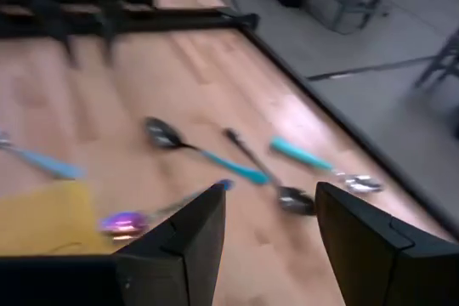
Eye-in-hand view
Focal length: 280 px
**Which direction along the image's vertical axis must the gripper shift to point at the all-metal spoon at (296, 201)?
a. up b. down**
b

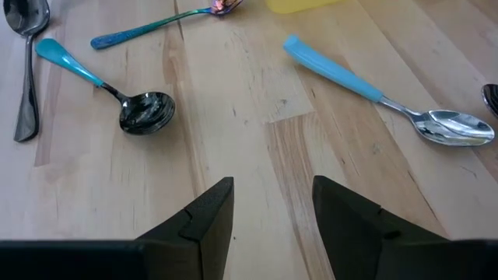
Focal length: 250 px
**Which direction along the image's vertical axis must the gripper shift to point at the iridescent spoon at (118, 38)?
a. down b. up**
b

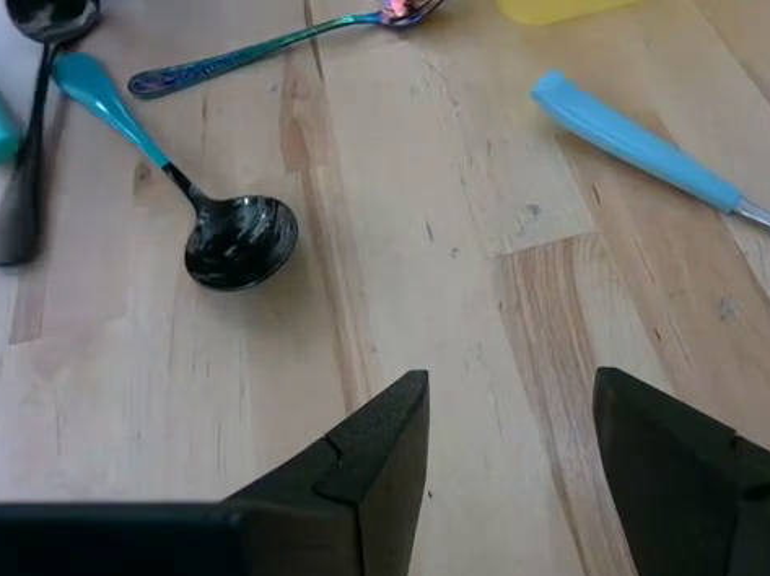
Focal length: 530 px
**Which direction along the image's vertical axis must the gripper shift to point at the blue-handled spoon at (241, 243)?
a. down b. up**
b

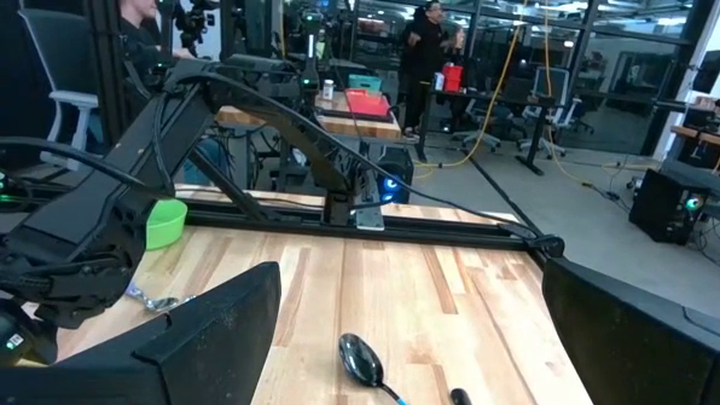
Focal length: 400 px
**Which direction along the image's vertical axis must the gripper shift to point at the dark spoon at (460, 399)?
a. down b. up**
a

